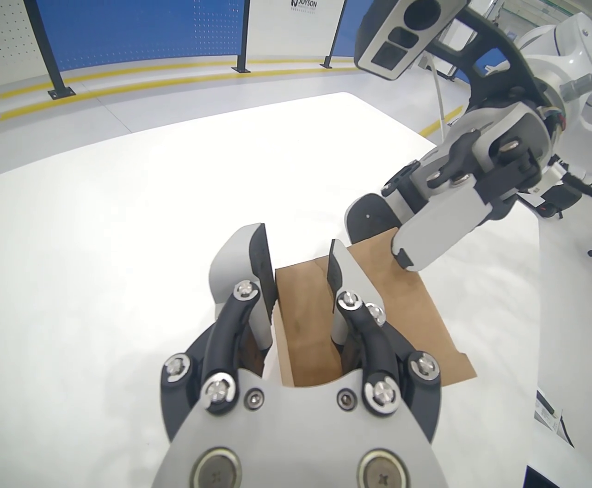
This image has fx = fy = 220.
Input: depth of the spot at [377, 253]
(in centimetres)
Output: 13.3 cm
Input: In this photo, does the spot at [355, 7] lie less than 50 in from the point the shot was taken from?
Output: Nope
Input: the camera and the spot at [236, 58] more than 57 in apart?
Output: Yep
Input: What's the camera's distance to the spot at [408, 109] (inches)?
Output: 110.7 in
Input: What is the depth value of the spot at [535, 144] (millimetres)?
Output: 102 mm
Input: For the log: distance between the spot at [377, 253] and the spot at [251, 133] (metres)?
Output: 0.341 m
